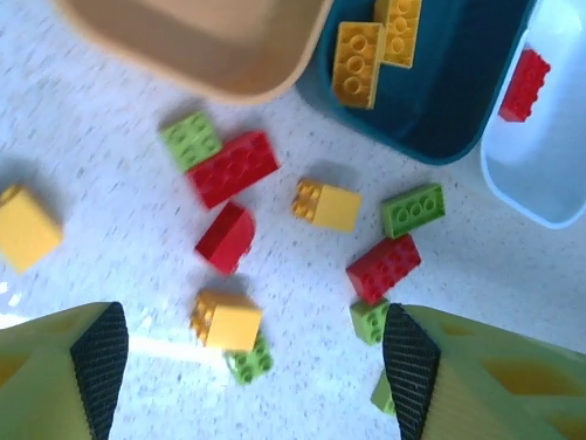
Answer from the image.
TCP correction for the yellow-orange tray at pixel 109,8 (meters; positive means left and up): [0.096, 0.026]
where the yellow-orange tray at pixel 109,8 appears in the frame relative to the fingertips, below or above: above
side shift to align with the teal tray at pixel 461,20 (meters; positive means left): -0.183
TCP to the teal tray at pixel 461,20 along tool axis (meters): 0.354
